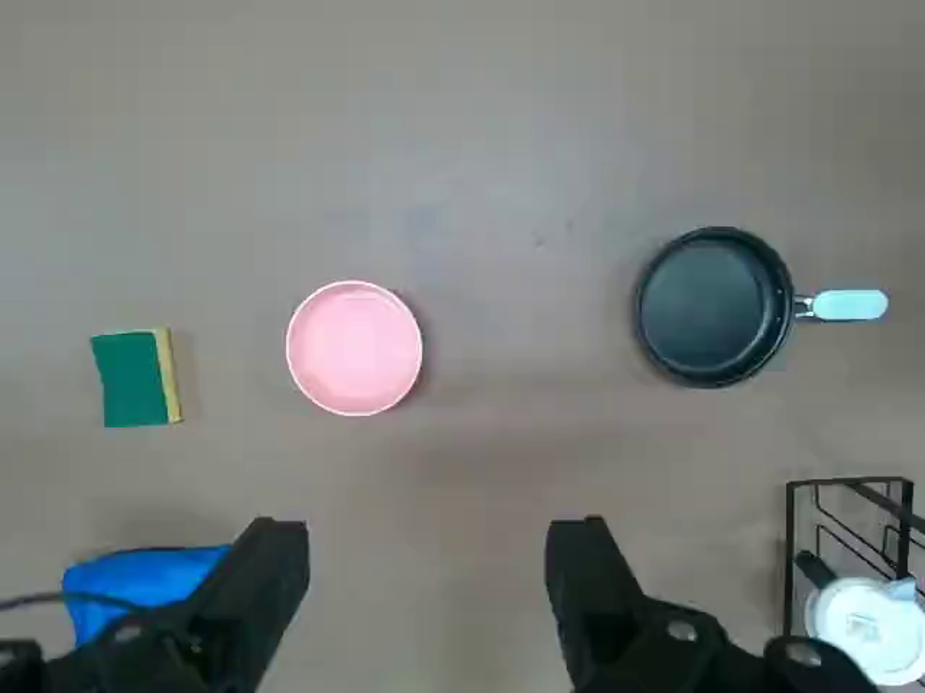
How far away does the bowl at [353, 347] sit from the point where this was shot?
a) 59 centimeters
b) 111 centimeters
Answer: a)
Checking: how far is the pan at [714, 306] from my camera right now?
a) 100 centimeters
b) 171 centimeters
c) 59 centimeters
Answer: c)
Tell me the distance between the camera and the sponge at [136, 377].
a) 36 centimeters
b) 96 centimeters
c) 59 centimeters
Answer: c)
